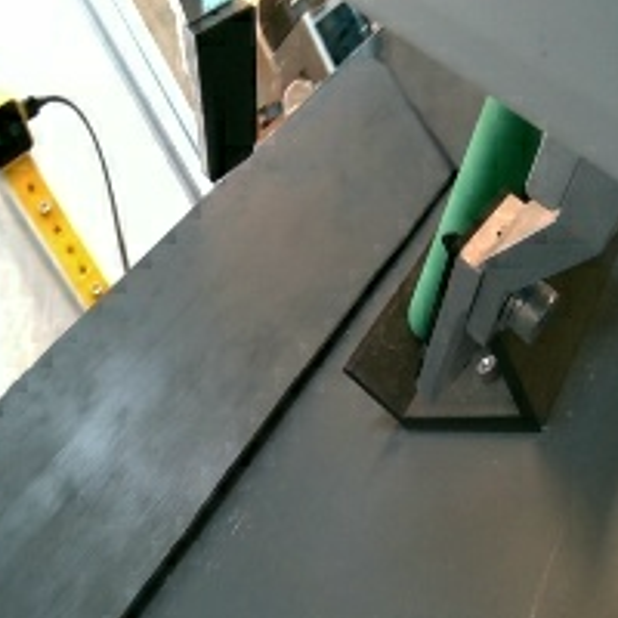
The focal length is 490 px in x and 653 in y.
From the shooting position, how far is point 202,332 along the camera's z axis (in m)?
0.433

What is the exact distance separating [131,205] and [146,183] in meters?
0.028

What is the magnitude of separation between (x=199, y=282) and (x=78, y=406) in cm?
13.7

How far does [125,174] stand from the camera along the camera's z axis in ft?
1.904

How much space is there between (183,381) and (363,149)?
29.6 cm

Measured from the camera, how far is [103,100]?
22.60 inches

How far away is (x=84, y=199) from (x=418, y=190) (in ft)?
1.243

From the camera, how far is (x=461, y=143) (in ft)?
1.745

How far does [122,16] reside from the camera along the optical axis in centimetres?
57.4

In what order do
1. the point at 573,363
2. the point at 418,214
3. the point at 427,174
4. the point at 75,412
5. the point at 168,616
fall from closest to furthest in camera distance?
the point at 573,363 < the point at 168,616 < the point at 75,412 < the point at 418,214 < the point at 427,174

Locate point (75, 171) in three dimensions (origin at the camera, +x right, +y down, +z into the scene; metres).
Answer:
(-0.270, -0.119, 0.555)

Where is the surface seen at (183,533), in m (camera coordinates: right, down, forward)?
(-0.090, 0.121, 0.339)

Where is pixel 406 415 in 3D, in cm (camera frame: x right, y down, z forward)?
(5.3, 4.4, 26.4)

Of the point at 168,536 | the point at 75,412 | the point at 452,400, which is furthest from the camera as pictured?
the point at 75,412

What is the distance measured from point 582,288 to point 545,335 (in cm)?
3.7

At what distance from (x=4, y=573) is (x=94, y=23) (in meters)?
0.467

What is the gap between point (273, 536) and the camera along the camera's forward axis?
0.281 metres

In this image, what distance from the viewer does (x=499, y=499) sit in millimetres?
192

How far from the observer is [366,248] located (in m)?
0.484

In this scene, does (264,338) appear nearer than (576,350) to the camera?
No

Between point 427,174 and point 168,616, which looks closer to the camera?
point 168,616

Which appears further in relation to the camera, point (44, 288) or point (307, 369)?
point (44, 288)

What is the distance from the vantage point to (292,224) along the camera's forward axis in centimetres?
50.5
